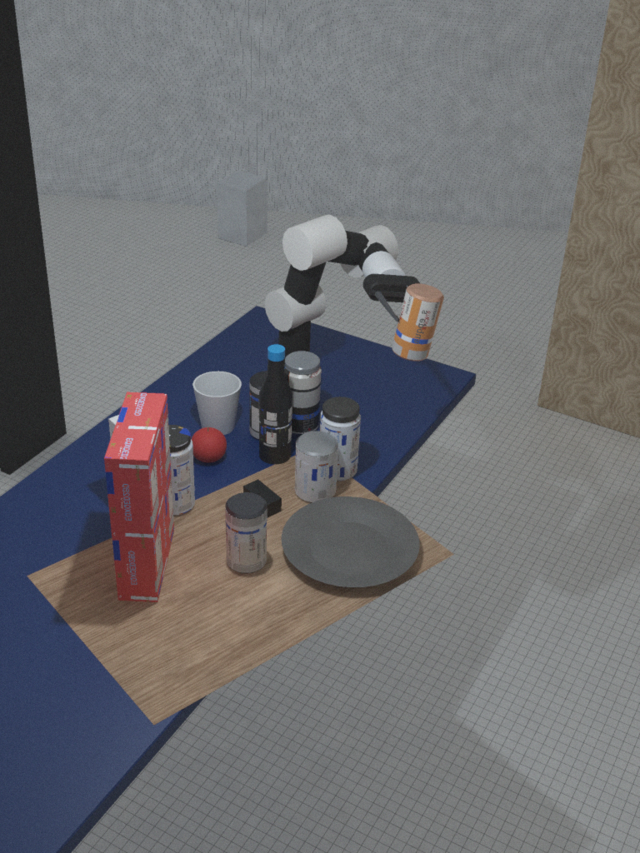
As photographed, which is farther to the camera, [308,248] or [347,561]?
[308,248]

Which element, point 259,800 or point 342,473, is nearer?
point 342,473

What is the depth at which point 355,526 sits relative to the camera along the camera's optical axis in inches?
73.04

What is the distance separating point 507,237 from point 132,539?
357.1 cm

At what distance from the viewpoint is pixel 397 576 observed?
5.669ft

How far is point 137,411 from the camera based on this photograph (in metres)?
1.63

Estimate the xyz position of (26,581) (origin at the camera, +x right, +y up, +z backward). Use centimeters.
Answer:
(-46.9, -24.7, -172.2)

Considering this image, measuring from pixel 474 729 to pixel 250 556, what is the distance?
1086 mm

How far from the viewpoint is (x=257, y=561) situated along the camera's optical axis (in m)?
1.74

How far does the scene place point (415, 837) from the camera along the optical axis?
7.587ft

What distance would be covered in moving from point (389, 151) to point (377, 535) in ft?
10.76

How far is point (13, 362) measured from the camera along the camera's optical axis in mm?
3150

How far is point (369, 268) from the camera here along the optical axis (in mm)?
2024

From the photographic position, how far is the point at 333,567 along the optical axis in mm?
1766

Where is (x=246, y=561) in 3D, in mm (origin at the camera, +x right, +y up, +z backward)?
(-119, -218, -1734)

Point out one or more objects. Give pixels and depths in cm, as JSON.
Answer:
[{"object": "can", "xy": [417, 321], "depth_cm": 184.5}]

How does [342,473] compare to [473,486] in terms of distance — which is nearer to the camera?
[342,473]

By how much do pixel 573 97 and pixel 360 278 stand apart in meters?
1.21
